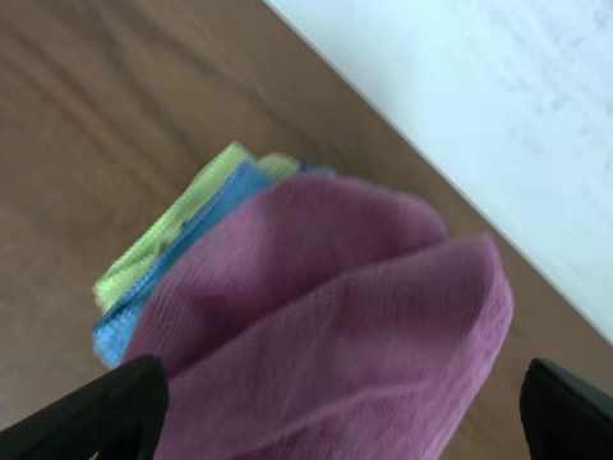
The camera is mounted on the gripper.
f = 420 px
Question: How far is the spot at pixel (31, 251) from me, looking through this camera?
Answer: The estimated depth of the spot at pixel (31, 251) from the camera is 7.9in.

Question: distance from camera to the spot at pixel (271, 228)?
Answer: In this image, the depth of the spot at pixel (271, 228) is roughly 6.9in.

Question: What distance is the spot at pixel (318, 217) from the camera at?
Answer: The spot at pixel (318, 217) sits 7.2in from the camera.

